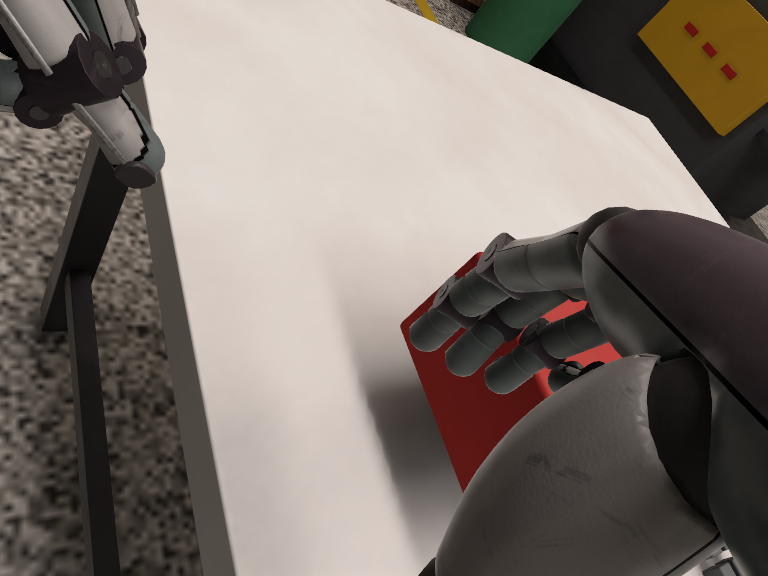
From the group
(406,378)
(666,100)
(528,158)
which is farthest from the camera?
(666,100)

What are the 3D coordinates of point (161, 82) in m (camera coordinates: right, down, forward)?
(-0.199, -0.184, 0.518)

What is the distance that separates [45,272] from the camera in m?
1.277

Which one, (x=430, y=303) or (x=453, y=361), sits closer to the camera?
(x=453, y=361)

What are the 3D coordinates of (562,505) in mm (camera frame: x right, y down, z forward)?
(25, 30, 80)

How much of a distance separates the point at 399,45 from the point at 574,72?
3512 mm

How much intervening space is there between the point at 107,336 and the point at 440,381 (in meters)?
1.106

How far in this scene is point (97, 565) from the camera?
828 millimetres

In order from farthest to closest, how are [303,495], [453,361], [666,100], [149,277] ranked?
[666,100] → [149,277] → [303,495] → [453,361]

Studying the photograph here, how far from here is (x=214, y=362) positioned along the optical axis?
1.274ft

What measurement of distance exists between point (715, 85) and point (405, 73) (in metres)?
3.042

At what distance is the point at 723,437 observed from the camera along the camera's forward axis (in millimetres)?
68

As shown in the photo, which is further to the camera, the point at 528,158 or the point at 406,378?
the point at 528,158

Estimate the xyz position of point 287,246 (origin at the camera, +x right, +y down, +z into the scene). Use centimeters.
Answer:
(-8.1, -3.5, 48.9)

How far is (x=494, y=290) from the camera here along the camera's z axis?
0.184 meters

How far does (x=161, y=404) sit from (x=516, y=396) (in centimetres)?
109.7

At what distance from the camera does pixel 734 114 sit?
3.070 meters

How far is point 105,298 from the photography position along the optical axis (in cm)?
132.0

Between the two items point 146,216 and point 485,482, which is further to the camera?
point 146,216

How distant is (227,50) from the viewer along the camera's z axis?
1.980 ft

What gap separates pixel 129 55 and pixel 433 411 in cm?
27.2

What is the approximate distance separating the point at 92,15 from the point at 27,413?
114.9 centimetres

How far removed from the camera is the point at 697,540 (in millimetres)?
75
